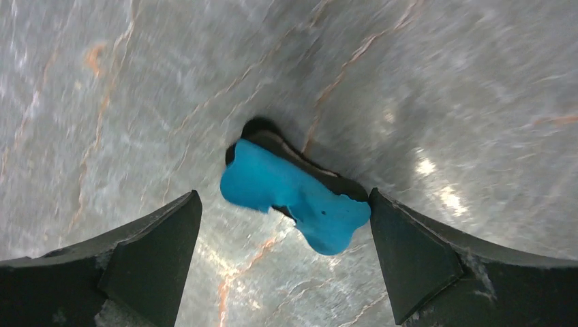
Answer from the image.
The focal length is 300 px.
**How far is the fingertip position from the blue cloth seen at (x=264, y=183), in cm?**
1.5 cm.

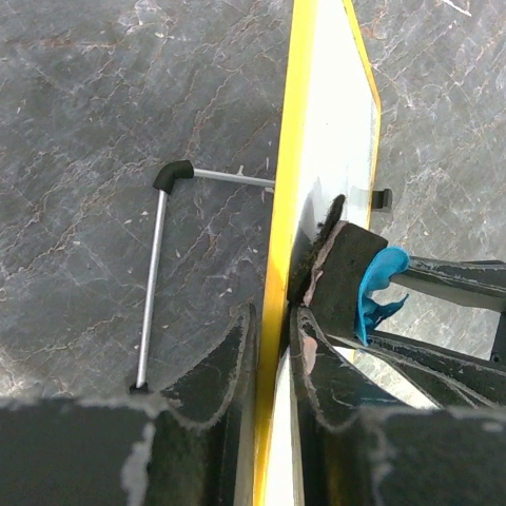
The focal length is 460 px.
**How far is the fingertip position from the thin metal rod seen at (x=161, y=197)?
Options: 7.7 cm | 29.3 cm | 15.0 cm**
15.0 cm

